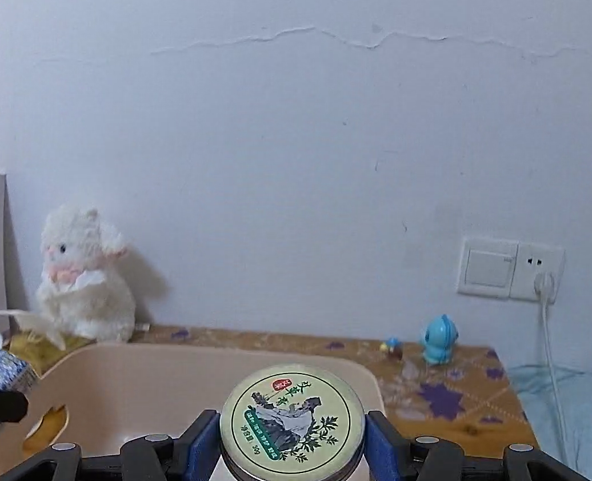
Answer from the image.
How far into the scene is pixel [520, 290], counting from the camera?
59.5 centimetres

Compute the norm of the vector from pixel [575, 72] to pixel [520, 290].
35.6 centimetres

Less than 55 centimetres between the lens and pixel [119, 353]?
yes

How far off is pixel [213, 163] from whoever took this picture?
61.4 centimetres

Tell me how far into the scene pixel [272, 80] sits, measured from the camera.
57.4 centimetres

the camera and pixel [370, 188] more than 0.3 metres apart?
yes

